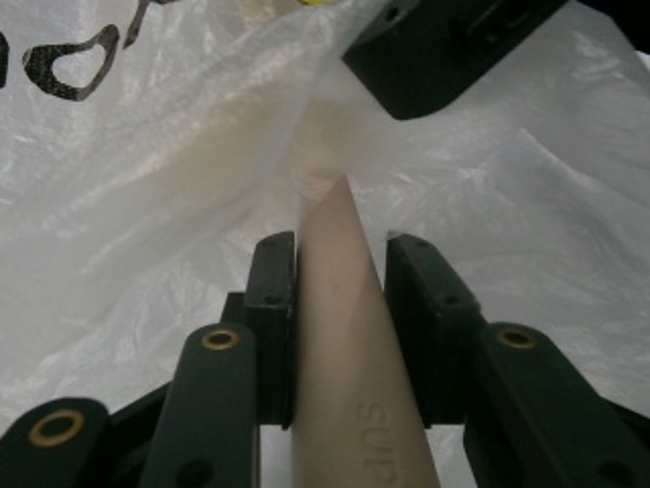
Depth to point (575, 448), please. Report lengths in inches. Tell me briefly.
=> Along the camera's viewing axis, point (575, 448) is 2.0 inches out.
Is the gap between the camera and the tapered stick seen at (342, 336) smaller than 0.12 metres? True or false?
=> True.
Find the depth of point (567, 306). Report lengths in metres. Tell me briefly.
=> The z-distance from the camera to point (567, 306) is 0.190 metres.
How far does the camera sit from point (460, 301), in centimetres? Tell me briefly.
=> Point (460, 301) has a depth from the camera of 7.2 centimetres.
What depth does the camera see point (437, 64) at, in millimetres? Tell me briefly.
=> The distance from the camera to point (437, 64) is 88 millimetres.
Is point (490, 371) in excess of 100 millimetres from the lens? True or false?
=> False.
